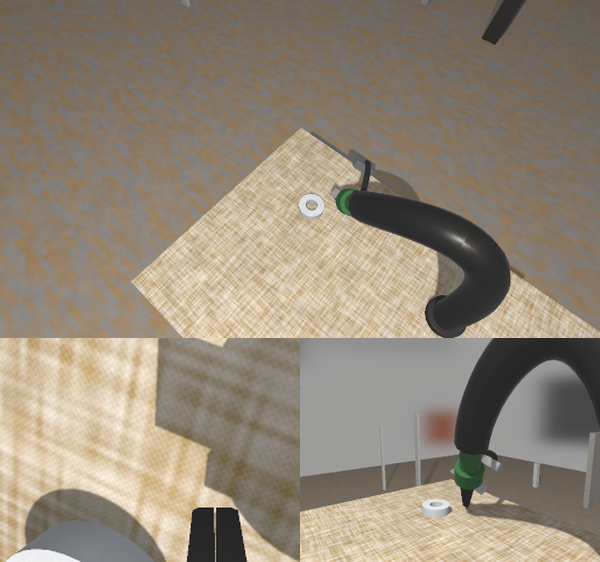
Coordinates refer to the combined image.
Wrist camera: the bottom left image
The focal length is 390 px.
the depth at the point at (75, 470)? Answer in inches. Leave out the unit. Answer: 5.5
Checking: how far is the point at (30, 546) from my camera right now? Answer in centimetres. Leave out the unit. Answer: 14.0
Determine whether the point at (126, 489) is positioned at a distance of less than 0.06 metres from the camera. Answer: no
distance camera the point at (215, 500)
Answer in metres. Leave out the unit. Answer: 0.117
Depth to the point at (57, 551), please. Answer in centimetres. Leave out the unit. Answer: 13.1
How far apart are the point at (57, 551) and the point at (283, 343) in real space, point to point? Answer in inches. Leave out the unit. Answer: 3.7
